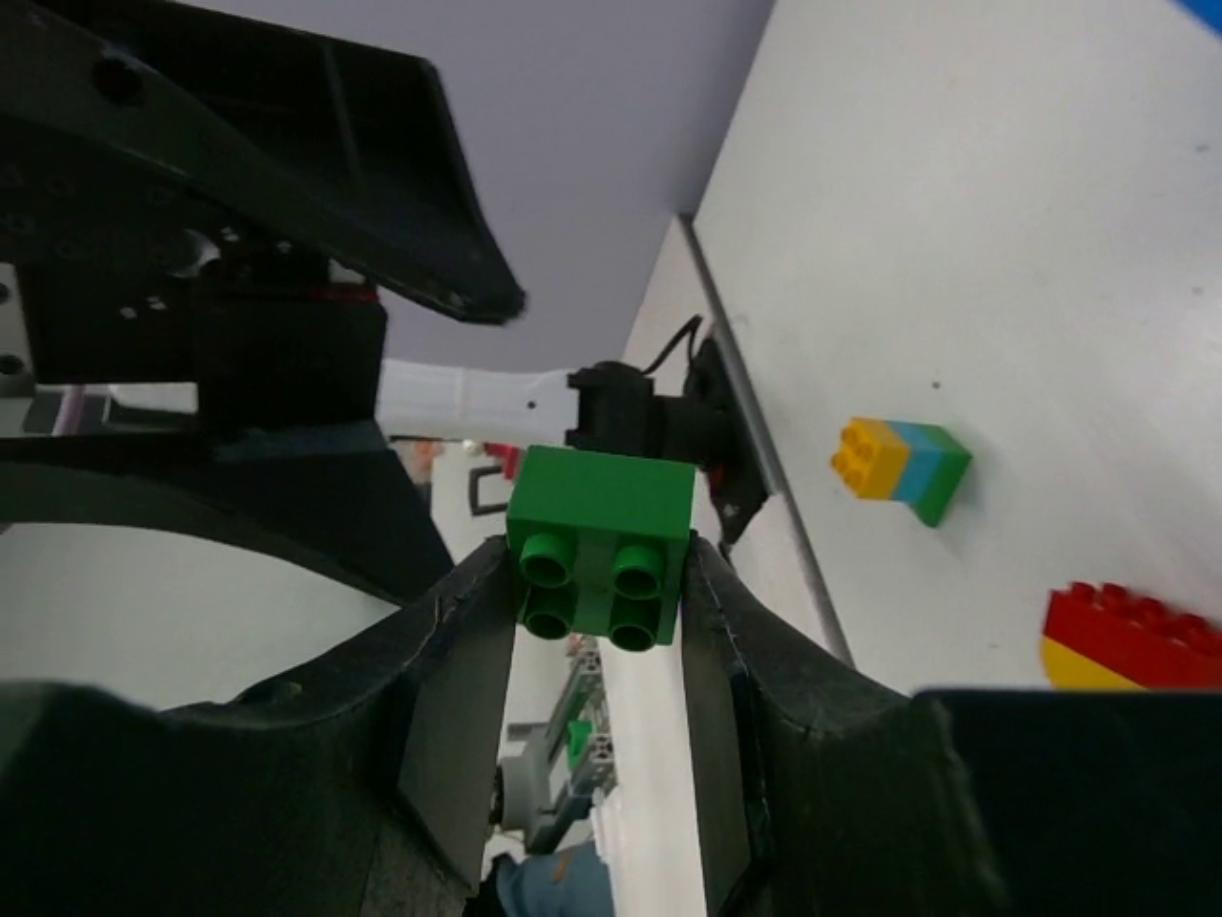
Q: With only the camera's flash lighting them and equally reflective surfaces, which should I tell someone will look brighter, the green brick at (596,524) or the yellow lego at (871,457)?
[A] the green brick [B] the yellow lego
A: A
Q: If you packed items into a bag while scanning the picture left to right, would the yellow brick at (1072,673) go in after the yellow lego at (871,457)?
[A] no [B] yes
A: B
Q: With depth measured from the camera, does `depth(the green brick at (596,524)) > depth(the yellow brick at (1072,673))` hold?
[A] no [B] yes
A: A
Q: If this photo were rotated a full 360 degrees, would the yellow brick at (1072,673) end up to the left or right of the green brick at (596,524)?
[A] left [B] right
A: B
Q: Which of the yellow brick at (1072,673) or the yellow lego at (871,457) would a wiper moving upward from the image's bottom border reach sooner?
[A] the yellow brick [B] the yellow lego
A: A
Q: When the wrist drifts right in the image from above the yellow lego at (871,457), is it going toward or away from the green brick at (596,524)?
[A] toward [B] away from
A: B
